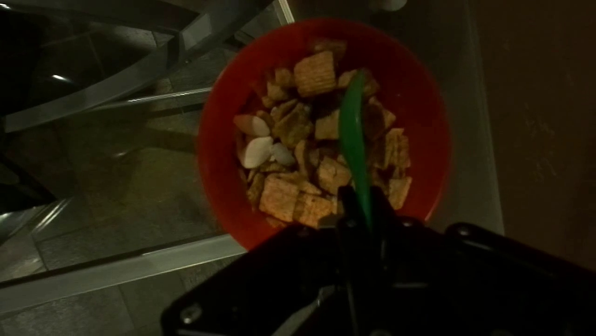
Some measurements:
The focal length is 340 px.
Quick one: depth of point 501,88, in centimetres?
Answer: 26.3 cm
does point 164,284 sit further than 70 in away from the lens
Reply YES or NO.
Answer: NO
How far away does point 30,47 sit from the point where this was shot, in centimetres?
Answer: 86.5 cm
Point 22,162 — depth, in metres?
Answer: 0.877 m
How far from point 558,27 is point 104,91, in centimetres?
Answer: 73.9 cm
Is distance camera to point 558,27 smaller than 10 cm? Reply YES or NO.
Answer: NO
